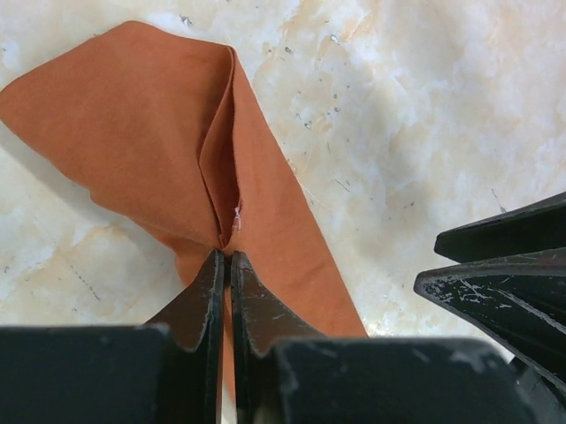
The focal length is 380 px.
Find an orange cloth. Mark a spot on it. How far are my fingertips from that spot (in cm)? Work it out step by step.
Where the fingertips would meet: pixel (228, 261), depth ≈ 14.9 cm
Orange cloth: pixel (137, 112), depth ≈ 16.7 cm
Forward = object depth - fingertip depth = 16.7 - 14.9 = 1.8 cm
Right of the fingertips ≈ -4.0 cm
Down from the fingertips ≈ -6.3 cm
Distance = sqrt(forward^2 + right^2 + down^2) = sqrt(1.8^2 + (-4.0)^2 + (-6.3)^2) = 7.7 cm
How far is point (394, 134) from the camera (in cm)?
22.9
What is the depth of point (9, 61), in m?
0.169
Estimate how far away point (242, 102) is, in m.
0.179
